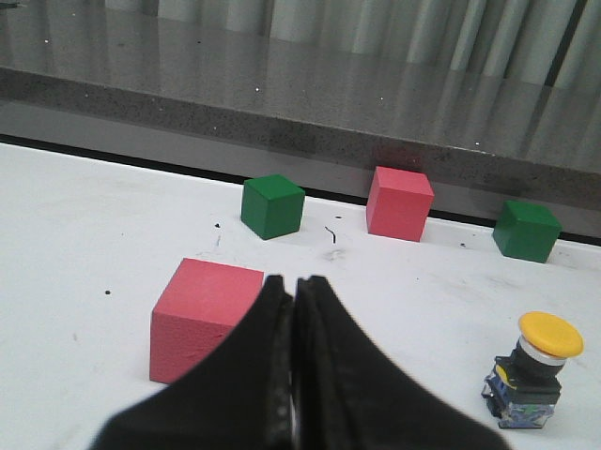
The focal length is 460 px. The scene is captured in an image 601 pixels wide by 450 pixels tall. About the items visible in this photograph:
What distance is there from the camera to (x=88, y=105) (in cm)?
56.4

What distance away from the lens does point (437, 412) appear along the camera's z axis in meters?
0.063

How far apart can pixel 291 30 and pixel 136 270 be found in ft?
2.835

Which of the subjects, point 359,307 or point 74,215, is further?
point 74,215

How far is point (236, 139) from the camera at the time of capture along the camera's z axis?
0.567m

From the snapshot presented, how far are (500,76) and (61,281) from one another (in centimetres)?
109.2

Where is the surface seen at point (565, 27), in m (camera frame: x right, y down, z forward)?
(0.611, -0.408, 1.072)

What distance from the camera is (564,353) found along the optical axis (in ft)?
0.912

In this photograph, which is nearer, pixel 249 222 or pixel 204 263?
pixel 204 263

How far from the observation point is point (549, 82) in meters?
1.139

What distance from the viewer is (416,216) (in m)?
0.509

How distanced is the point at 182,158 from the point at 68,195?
0.142 metres

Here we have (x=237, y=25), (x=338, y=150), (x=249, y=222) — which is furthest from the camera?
(x=237, y=25)

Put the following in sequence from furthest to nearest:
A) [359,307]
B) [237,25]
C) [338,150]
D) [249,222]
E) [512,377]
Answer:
[237,25] → [338,150] → [249,222] → [359,307] → [512,377]

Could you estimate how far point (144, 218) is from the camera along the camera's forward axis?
1.579 ft

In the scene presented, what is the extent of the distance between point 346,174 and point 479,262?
0.184m

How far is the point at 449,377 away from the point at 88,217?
36.5 centimetres

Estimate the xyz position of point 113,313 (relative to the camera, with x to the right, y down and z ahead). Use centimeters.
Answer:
(-14.3, 8.3, 35.3)

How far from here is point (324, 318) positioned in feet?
0.304

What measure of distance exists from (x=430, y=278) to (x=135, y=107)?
15.50 inches

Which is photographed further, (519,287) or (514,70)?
(514,70)

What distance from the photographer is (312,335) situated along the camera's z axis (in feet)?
0.302

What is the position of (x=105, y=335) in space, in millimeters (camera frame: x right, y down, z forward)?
(-140, 94, 333)
